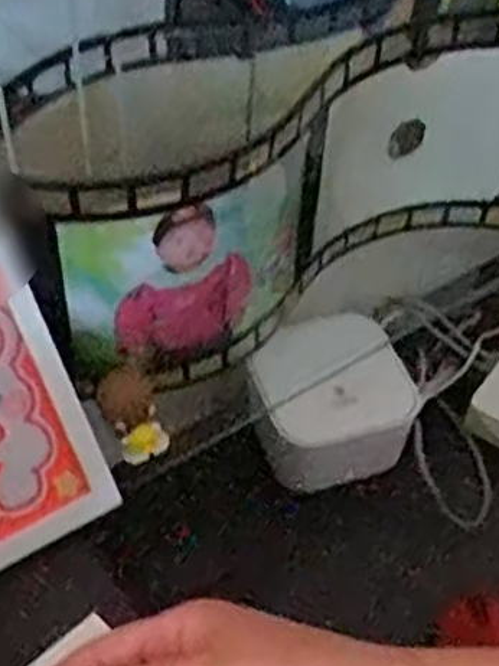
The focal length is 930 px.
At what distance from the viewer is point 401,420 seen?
2.416 ft

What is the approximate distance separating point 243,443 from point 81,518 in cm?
21.7

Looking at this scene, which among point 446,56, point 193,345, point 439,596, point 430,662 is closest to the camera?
point 430,662

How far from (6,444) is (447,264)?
48.3 cm

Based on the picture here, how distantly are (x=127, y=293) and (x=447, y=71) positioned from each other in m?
0.286

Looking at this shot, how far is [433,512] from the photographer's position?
0.738 m

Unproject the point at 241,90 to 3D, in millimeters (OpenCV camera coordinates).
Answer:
(-5, -160, 632)

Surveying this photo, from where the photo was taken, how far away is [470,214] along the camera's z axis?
2.547ft

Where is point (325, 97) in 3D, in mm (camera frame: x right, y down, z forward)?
(44, -138, 563)

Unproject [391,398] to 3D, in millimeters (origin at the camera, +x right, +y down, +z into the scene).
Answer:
(112, 52, 740)

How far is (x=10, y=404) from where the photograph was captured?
0.532m

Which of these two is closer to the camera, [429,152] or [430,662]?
[430,662]

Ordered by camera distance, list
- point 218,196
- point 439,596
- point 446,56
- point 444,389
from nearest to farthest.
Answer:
point 218,196 < point 446,56 < point 439,596 < point 444,389

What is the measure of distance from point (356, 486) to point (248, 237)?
26.7 cm

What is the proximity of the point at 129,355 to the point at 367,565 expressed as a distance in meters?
0.297

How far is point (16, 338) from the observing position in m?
0.531

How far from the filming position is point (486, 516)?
0.738 metres

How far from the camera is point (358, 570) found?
74.7 centimetres

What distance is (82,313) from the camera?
55.5 centimetres

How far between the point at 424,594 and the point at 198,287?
0.339 metres

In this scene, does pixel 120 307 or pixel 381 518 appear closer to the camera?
pixel 120 307

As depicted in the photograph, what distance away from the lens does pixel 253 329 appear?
0.643 m

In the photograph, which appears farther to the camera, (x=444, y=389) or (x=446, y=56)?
(x=444, y=389)
